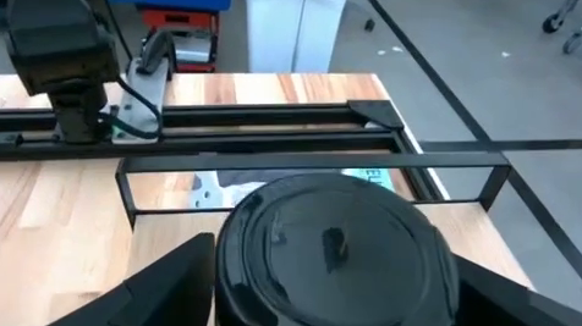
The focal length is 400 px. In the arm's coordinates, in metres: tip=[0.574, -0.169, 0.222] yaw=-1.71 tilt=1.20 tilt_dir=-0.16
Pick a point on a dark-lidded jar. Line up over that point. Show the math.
Dark-lidded jar: at (329, 272)
Where the gripper would land: (315, 253)
Offset right in the picture ≈ -0.003 m
Offset up in the picture ≈ -0.025 m
Picture right, in the arm's axes = (cos(yaw), sin(yaw)) = (cos(-1.71), sin(-1.71)) = (-0.139, -0.990)
Picture up, in the arm's axes = (-sin(yaw), cos(yaw)) = (0.990, -0.139)
Move = offset right × picture right + offset up × picture up = -0.003 × (-0.139, -0.990) + (-0.025) × (0.990, -0.139) = (-0.024, 0.006) m
Goal = tip + move = (0.574, -0.169) + (-0.024, 0.006) = (0.550, -0.163) m
Distance to move = √((-0.024)² + 0.006²) = 0.025 m
Already lined up (within 0.02 m)? 0.025 ≥ 0.02, so no
